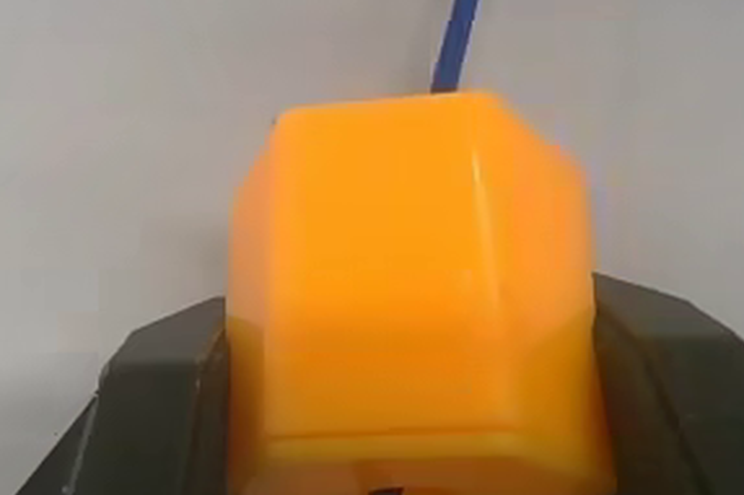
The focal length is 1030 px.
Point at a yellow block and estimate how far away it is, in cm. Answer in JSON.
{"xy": [416, 291], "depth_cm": 7.7}
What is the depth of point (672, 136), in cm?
10.9
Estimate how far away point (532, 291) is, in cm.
7.9
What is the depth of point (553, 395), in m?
0.07
